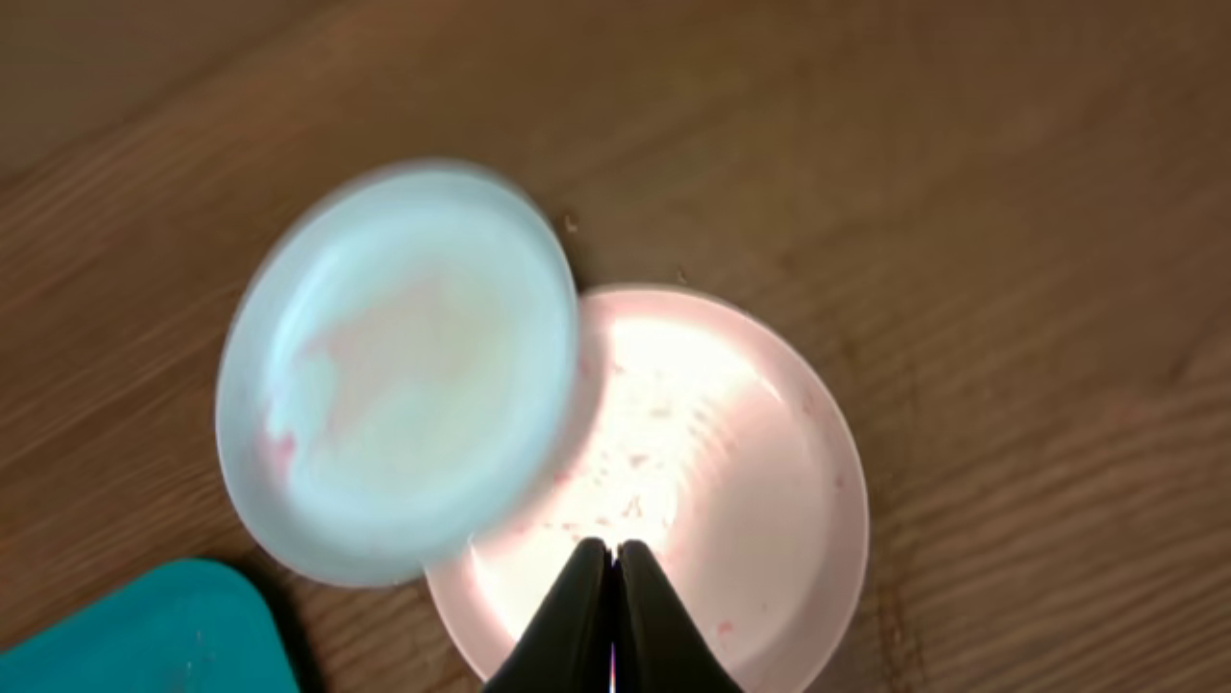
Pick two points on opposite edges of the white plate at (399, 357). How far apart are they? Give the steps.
Physical size ≈ 15.9 cm
Edge pixels: (241, 308), (554, 439)
Apparent size = √((554 − 241)² + (439 − 308)²) = 339 px
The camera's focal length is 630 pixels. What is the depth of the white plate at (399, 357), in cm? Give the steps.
Depth = focal length × physical size / apparent size = 630 × 15.9 / 339 = 29.5 cm
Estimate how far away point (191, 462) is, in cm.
31.8
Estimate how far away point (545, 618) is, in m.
0.068
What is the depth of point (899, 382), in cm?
27.6
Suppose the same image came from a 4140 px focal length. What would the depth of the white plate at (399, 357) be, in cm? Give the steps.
Depth = focal length × physical size / apparent size = 4140 × 15.9 / 339 = 194.2 cm
